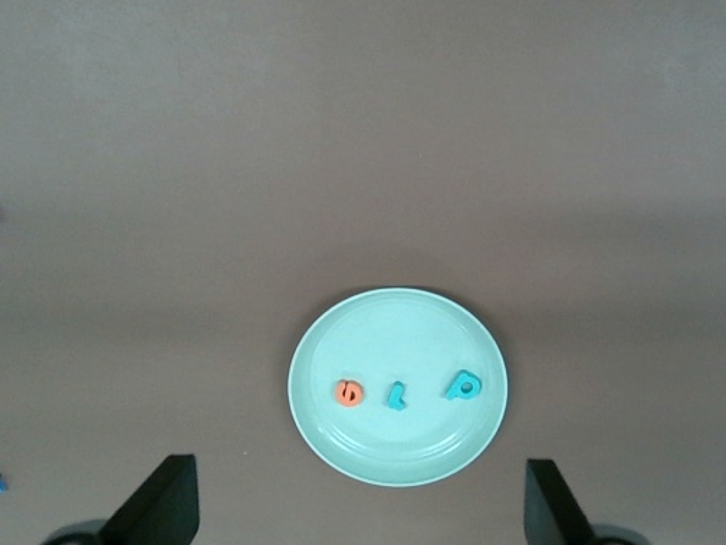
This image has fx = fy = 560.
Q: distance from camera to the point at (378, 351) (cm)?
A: approximately 51 cm
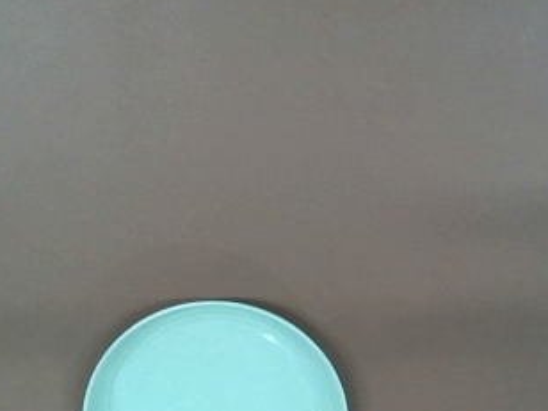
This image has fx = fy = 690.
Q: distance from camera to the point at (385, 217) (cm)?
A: approximately 50 cm
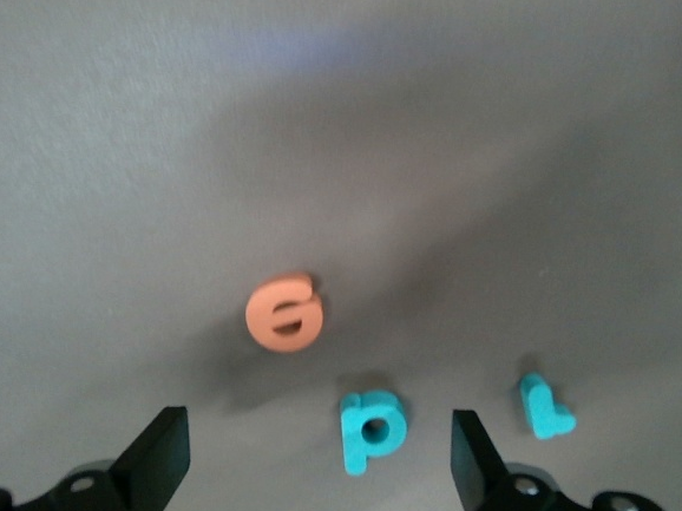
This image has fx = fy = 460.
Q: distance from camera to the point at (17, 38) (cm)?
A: approximately 13 cm
